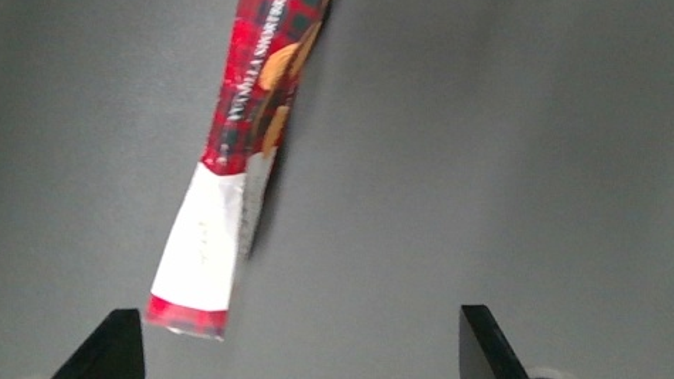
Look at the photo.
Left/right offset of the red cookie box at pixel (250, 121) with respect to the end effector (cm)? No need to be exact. left by 3
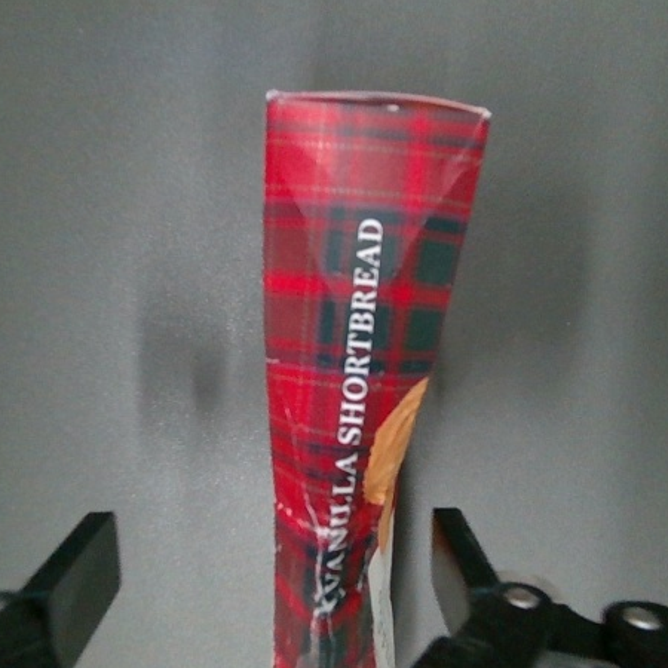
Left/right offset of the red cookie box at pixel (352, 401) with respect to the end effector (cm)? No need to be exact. right by 2
